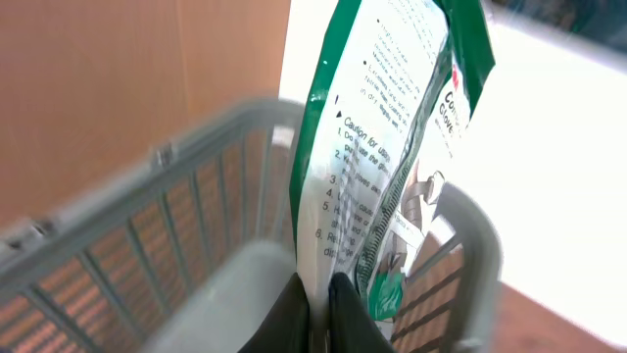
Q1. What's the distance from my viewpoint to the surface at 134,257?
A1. 295 millimetres

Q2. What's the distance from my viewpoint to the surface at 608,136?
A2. 397 millimetres

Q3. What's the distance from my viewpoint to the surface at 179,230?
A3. 337 millimetres

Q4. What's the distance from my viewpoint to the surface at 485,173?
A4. 506 millimetres

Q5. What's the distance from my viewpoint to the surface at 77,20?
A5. 273 millimetres

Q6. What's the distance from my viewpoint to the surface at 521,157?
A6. 464 millimetres

